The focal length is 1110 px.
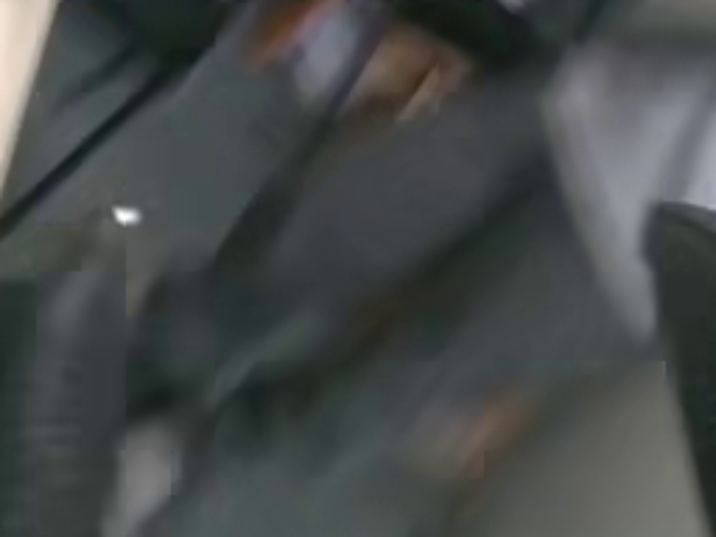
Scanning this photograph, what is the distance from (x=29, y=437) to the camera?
7.1 centimetres

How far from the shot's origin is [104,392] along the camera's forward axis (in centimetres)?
9.0

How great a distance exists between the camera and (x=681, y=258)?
0.098 m

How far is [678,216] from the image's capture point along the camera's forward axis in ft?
0.327

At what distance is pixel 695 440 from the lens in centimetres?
9.7
